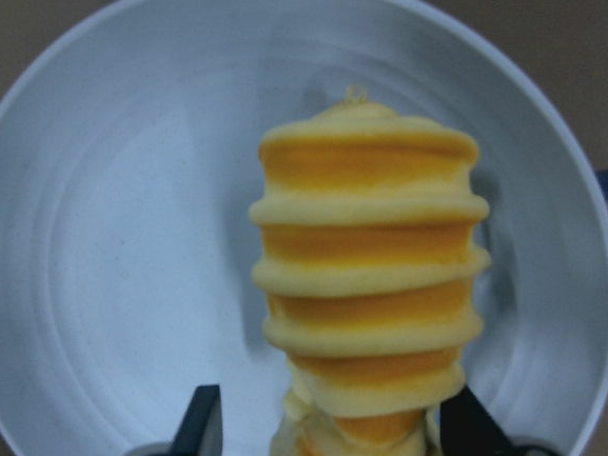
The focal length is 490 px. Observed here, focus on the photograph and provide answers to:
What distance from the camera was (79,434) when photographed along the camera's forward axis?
0.182 metres

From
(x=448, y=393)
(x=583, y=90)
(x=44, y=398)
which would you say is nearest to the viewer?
(x=448, y=393)

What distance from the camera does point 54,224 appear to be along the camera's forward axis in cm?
16.7

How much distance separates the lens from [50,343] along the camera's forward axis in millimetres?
180

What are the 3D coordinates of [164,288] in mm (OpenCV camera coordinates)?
(-50, 22, 177)

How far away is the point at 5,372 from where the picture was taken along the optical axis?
16.8cm

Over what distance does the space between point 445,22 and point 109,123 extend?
10.9 cm

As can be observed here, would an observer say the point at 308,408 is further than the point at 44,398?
No

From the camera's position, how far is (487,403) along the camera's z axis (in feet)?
0.577

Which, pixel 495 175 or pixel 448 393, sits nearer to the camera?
pixel 448 393

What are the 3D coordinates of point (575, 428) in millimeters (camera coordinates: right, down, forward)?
(92, 68, 168)

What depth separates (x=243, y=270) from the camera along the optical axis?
174 mm

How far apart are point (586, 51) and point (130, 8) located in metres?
0.133

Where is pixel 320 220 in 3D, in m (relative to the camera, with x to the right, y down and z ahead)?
(0.004, -0.002, 0.118)

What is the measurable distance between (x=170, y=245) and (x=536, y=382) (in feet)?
0.449

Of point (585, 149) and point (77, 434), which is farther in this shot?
point (77, 434)

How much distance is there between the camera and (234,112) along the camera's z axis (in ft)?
0.521

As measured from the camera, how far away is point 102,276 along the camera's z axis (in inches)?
6.96

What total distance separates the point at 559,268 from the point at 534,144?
4.1cm

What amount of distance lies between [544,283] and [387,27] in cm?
9.7

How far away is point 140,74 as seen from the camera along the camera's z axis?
0.483 feet

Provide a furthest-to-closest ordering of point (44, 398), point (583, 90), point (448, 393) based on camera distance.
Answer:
point (44, 398)
point (583, 90)
point (448, 393)
